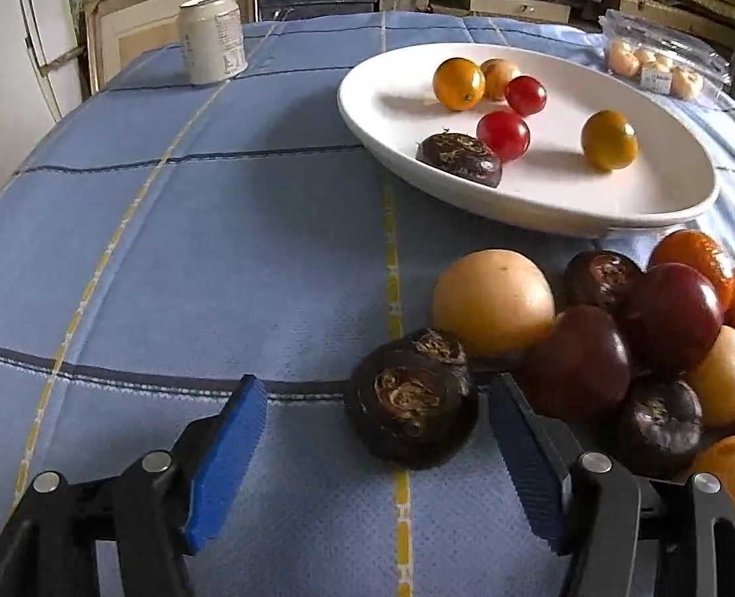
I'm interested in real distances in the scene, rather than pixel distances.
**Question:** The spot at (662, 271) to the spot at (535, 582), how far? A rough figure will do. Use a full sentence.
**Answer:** A straight line from the spot at (662, 271) to the spot at (535, 582) would be 11 cm long.

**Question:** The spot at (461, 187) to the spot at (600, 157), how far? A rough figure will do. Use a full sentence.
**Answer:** A straight line from the spot at (461, 187) to the spot at (600, 157) would be 12 cm long.

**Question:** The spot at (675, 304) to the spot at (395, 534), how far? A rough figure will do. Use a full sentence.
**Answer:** A straight line from the spot at (675, 304) to the spot at (395, 534) would be 12 cm long.

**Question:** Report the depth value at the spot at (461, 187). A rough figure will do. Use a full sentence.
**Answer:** Looking through the camera, the spot at (461, 187) is about 16 cm away.

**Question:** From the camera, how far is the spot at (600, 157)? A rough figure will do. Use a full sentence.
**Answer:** Along the camera's viewing axis, the spot at (600, 157) is 21 cm out.

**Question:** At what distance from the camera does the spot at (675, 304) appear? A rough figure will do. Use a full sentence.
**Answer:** Looking through the camera, the spot at (675, 304) is about 11 cm away.

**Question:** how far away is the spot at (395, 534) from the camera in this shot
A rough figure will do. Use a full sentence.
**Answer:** From the viewpoint of this photo, the spot at (395, 534) is 11 cm away.

